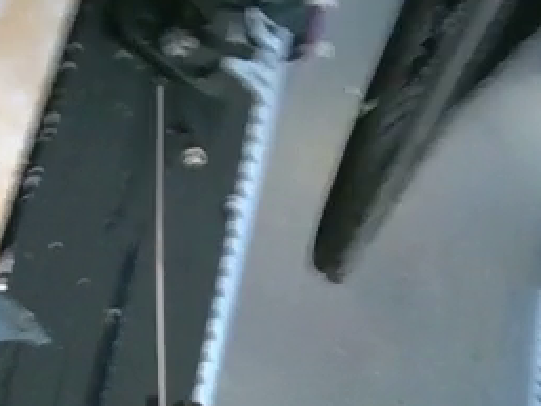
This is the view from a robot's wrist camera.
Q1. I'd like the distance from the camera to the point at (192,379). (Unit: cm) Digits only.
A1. 41.1

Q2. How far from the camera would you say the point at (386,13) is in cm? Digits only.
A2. 60.7

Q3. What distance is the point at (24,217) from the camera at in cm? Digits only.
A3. 35.6

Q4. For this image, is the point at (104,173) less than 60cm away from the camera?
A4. Yes

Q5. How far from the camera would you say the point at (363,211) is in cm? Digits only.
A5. 10.6

